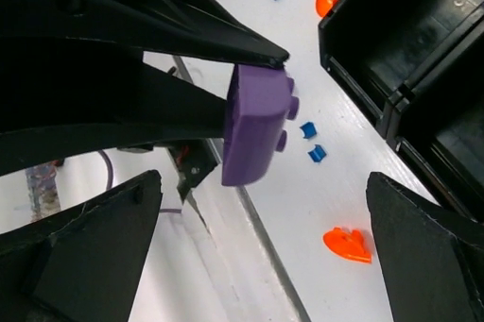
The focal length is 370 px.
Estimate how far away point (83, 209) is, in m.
0.100
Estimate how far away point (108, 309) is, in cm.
10.3
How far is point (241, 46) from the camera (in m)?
0.141
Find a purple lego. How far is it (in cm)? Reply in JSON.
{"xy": [261, 101], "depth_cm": 12.4}
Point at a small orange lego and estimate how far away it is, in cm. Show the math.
Pixel: (347, 245)
Edge pixels: (324, 239), (365, 247)
Size in pixels = √((365 − 324)² + (247 − 239)²) = 42 px
Real size ≈ 4.6 cm
Depth = focal length × real size ÷ size in pixels = 370 × 4.6 ÷ 42 = 40.5 cm
